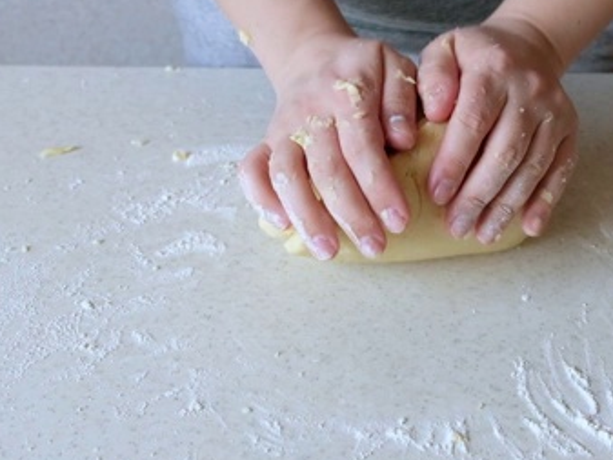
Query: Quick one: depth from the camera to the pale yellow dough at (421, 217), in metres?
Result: Roughly 1.155 m from the viewpoint.
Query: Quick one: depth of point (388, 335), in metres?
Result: Roughly 1.114 m from the viewpoint.
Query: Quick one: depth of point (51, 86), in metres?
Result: Roughly 1.379 m from the viewpoint.
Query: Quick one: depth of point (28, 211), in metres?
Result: Roughly 1.224 m from the viewpoint.
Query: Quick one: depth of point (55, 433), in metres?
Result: Roughly 1.038 m from the viewpoint.
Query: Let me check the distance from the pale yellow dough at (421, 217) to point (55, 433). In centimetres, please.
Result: About 28.7 cm, straight-line.
